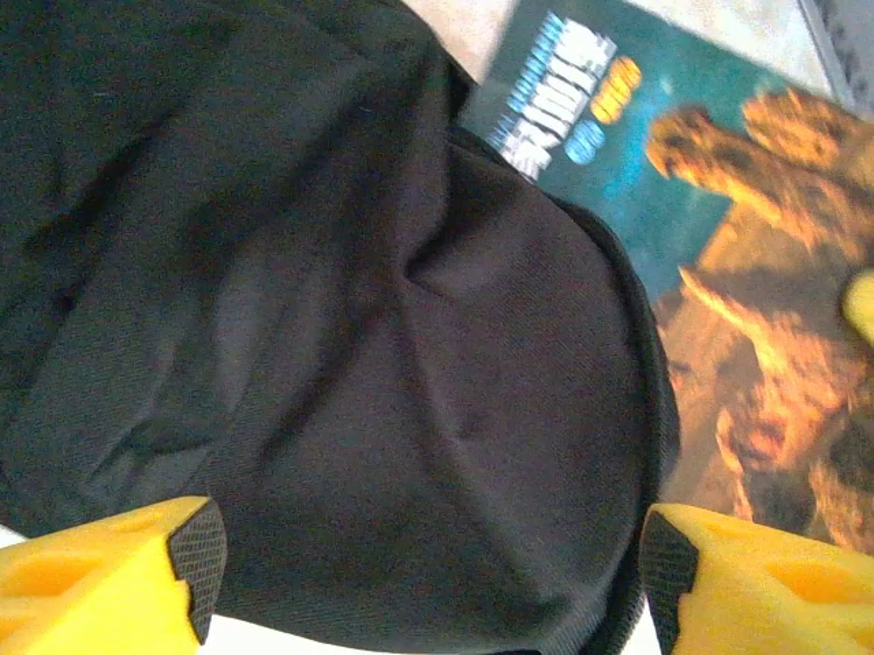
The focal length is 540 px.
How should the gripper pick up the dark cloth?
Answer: Pinch a raised fold of the fabric between the fingers and lift it gently.
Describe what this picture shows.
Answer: A piece of black fabric lies between two yellow gripper fingers, partly covering a printed item with a teal and orange picture and some lettering.
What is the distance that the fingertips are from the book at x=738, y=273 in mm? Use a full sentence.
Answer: From the end effector fingertips to the book at x=738, y=273 it is 149 mm.
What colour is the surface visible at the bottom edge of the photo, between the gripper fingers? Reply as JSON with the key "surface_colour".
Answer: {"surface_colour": "white"}
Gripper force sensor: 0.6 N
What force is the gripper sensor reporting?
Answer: The gripper force sensor reads 0.6 N.
